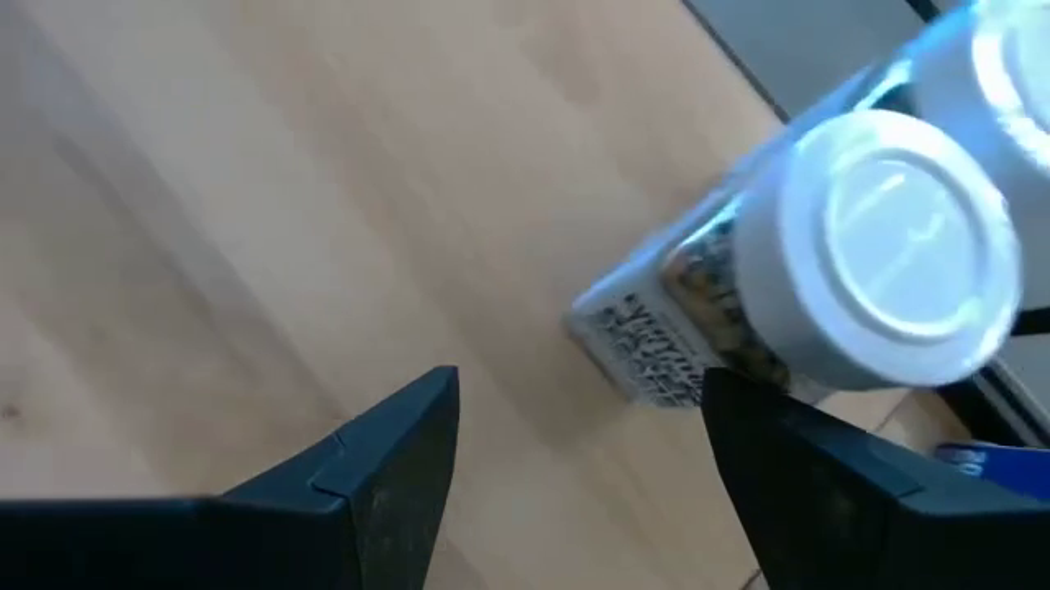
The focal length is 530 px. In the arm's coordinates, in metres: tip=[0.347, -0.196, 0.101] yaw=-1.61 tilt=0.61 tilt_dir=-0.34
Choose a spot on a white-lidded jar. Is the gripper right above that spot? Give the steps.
White-lidded jar: pixel (850, 263)
Where the gripper would land: (526, 398)
Error right in the image ≈ 0.025 m
Error up in the image ≈ 0.016 m
Image right, in the arm's axes = (cos(yaw), sin(yaw)) = (cos(-1.61), sin(-1.61)) = (-0.039, -0.999)
Image up, in the arm's axes = (-sin(yaw), cos(yaw)) = (0.999, -0.039)
Move = error right * image right + error up * image up = 0.025 * (-0.039, -0.999) + 0.016 * (0.999, -0.039) = (0.015, -0.026) m
New position = tip + move = (0.347, -0.196) + (0.015, -0.026) = (0.362, -0.222) m
Distance to move = sqrt(0.015^2 + (-0.026)^2) = 0.030 m
Lined up (within 0.02 m)? 0.030 >= 0.02, so no
